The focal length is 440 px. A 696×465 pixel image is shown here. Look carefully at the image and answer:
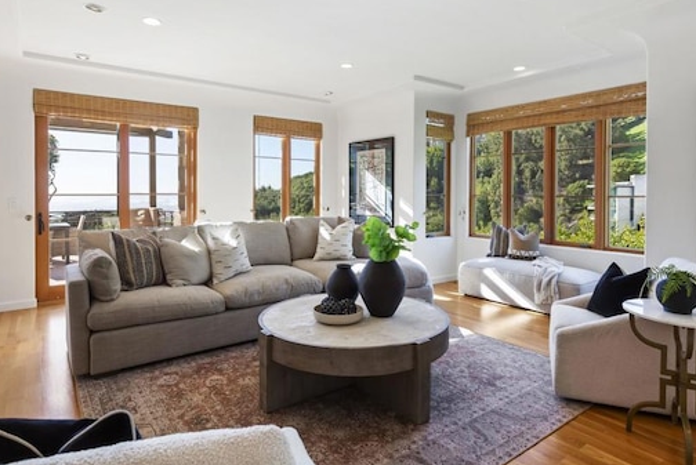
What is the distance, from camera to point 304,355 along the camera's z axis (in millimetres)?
2299

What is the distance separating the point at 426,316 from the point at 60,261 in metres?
4.35

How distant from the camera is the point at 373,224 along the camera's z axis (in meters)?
2.77

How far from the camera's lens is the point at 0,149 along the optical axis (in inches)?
180

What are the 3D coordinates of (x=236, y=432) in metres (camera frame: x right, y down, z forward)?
(-0.19, 0.34, 0.77)

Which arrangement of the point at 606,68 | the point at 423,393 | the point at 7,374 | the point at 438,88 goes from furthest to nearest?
the point at 438,88 → the point at 606,68 → the point at 7,374 → the point at 423,393

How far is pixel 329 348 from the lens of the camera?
88.9 inches

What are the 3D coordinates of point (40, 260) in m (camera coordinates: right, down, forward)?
(-3.30, 0.29, 4.89)

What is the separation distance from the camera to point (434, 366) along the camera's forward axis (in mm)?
3134

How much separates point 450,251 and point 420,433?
409 centimetres

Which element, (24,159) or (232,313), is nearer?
(232,313)

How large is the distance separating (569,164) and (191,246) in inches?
165

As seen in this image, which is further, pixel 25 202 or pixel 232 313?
pixel 25 202

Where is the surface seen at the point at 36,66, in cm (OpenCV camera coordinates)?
(-325, -174, 465)

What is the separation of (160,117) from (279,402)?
4.12 metres

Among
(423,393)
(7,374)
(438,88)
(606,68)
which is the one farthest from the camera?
(438,88)

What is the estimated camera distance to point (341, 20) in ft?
11.3

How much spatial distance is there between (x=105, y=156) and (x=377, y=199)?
340 cm

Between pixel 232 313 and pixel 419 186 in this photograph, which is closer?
pixel 232 313

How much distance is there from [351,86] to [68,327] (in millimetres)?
3995

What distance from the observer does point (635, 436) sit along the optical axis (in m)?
2.27

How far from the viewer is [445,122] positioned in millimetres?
5950

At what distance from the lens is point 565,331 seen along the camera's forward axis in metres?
2.56
